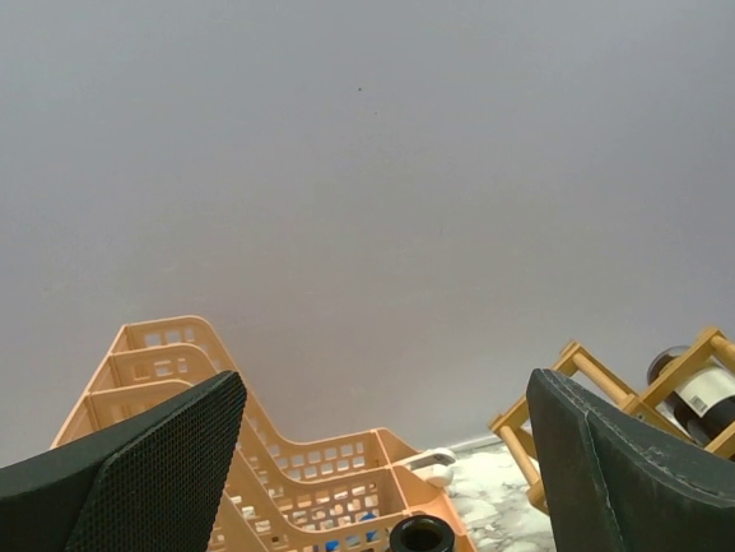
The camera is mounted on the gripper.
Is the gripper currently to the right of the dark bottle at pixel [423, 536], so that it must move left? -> No
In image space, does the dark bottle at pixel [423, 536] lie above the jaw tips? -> No
